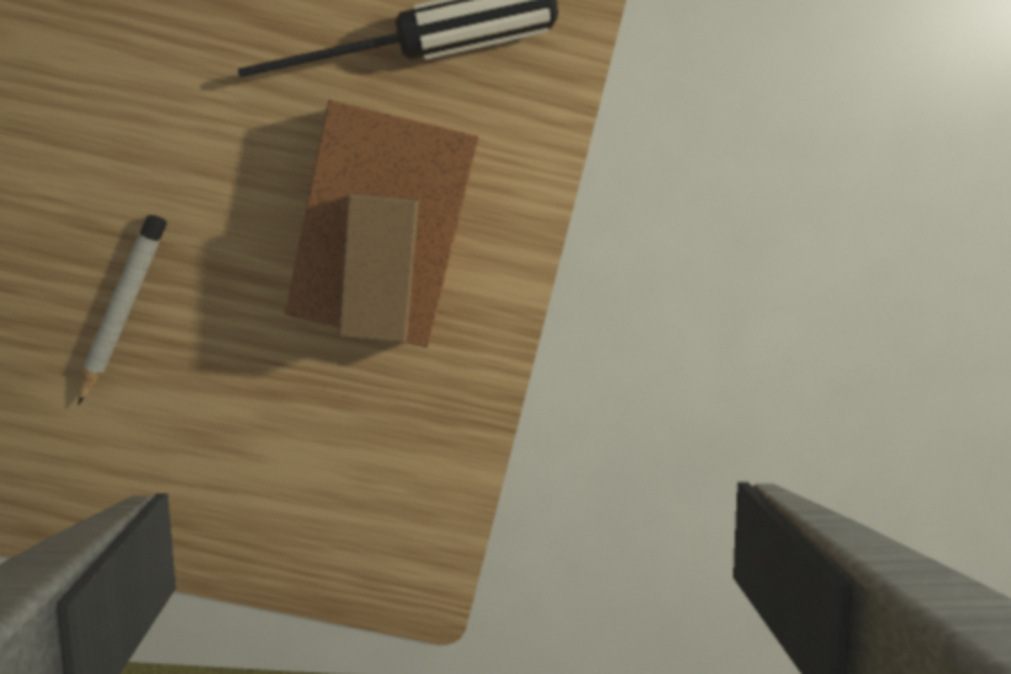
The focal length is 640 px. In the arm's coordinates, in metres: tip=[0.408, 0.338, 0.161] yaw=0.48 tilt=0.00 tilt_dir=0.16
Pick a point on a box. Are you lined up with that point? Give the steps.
Box: at (378, 266)
Where the gripper would land: (447, 290)
Gap right in the image ≈ -0.029 m
Gap up in the image ≈ 0.020 m
Image right, in the arm's axes = (cos(yaw), sin(yaw)) = (cos(0.48), sin(0.48)) = (0.887, 0.462)
Image up, in the arm's axes = (-sin(yaw), cos(yaw)) = (-0.462, 0.887)
Move = gap right * image right + gap up * image up = -0.029 * (0.887, 0.462) + 0.020 * (-0.462, 0.887) = (-0.035, 0.004) m
Goal = tip + move = (0.408, 0.338) + (-0.035, 0.004) = (0.373, 0.342) m
Distance to move = sqrt((-0.035)^2 + 0.004^2) = 0.035 m
Lined up (within 0.02 m)? 0.035 >= 0.02, so no
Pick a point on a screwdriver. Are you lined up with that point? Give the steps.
Screwdriver: at (451, 25)
Where the gripper would land: (447, 290)
Gap right in the image ≈ 0.005 m
Gap up in the image ≈ 0.124 m
Image right, in the arm's axes = (cos(yaw), sin(yaw)) = (cos(0.48), sin(0.48)) = (0.887, 0.462)
Image up, in the arm's axes = (-sin(yaw), cos(yaw)) = (-0.462, 0.887)
Move = gap right * image right + gap up * image up = 0.005 * (0.887, 0.462) + 0.124 * (-0.462, 0.887) = (-0.053, 0.112) m
Goal = tip + move = (0.408, 0.338) + (-0.053, 0.112) = (0.355, 0.450) m
Distance to move = sqrt((-0.053)^2 + 0.112^2) = 0.124 m
Lined up (within 0.02 m)? 0.124 >= 0.02, so no
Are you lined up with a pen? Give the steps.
Pen: at (121, 302)
Where the gripper would land: (447, 290)
Gap right in the image ≈ -0.160 m
Gap up in the image ≈ 0.000 m
Image right, in the arm's axes = (cos(yaw), sin(yaw)) = (cos(0.48), sin(0.48)) = (0.887, 0.462)
Image up, in the arm's axes = (-sin(yaw), cos(yaw)) = (-0.462, 0.887)
Move = gap right * image right + gap up * image up = -0.160 * (0.887, 0.462) + 0.000 * (-0.462, 0.887) = (-0.142, -0.074) m
Goal = tip + move = (0.408, 0.338) + (-0.142, -0.074) = (0.266, 0.264) m
Distance to move = sqrt((-0.142)^2 + (-0.074)^2) = 0.160 m
Lined up (within 0.02 m)? 0.160 >= 0.02, so no
